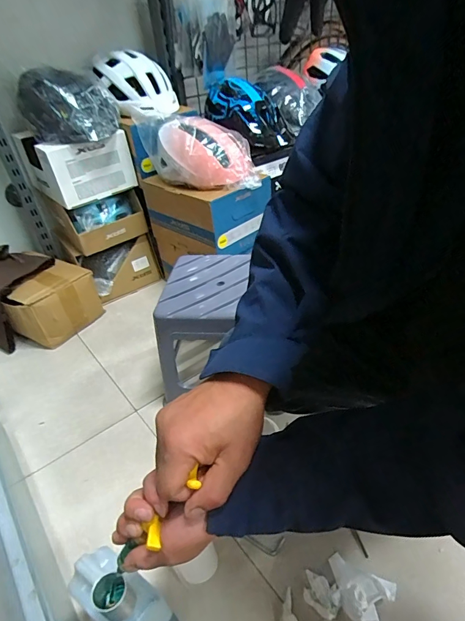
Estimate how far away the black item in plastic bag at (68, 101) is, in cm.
102.1
